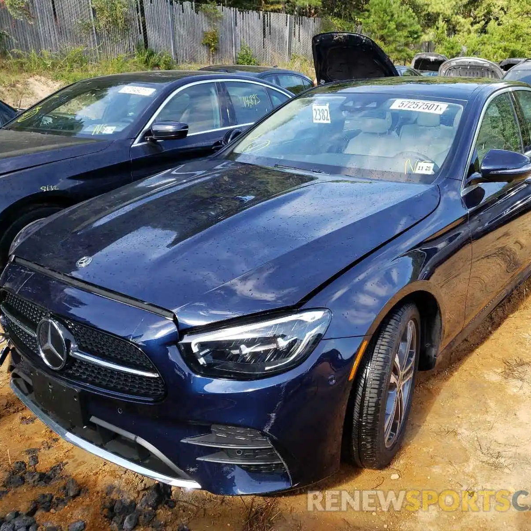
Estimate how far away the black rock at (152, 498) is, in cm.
229.3
